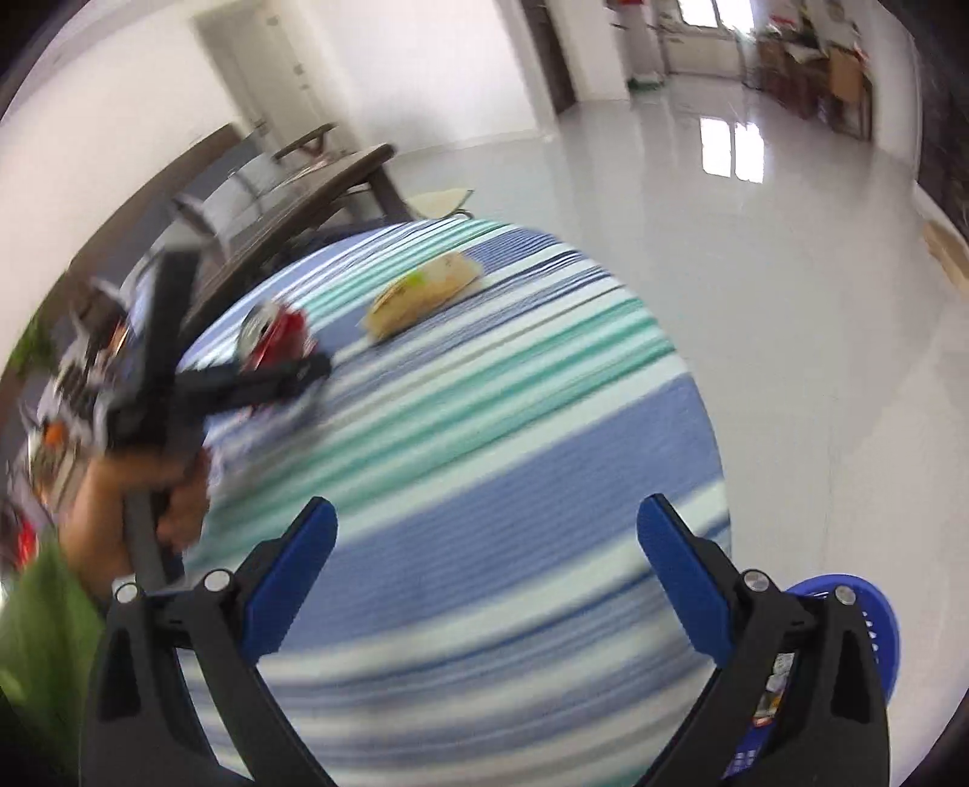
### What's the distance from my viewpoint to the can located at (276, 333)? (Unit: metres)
0.224 m

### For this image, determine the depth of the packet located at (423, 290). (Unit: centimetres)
24.9 cm

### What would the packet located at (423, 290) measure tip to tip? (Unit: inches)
3.5 in

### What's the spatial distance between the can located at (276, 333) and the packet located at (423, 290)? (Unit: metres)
0.107 m

